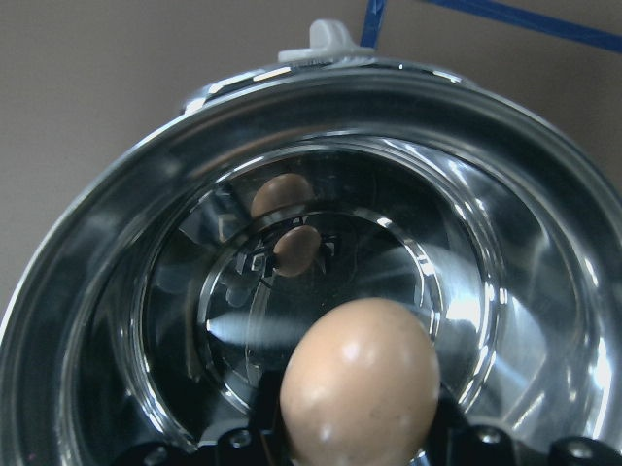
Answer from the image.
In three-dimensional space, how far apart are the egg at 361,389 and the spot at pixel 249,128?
3.4 inches
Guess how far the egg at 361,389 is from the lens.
4.7 inches
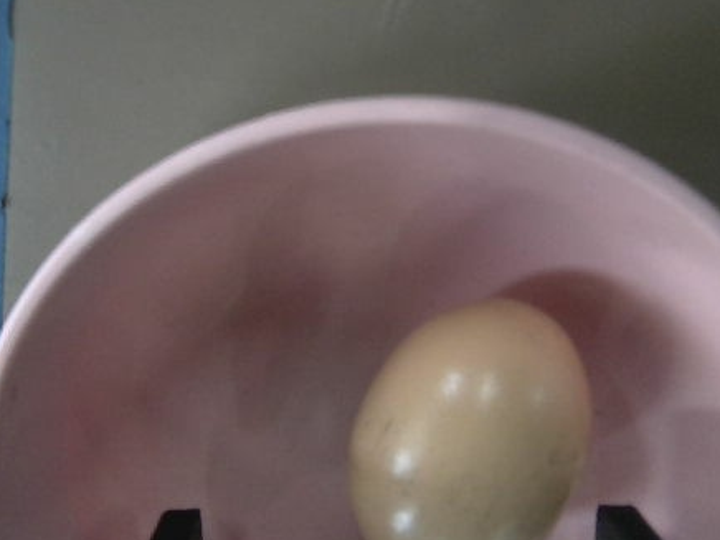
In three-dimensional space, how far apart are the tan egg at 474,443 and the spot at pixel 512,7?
3.3 inches
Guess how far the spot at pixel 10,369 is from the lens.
4.5 inches
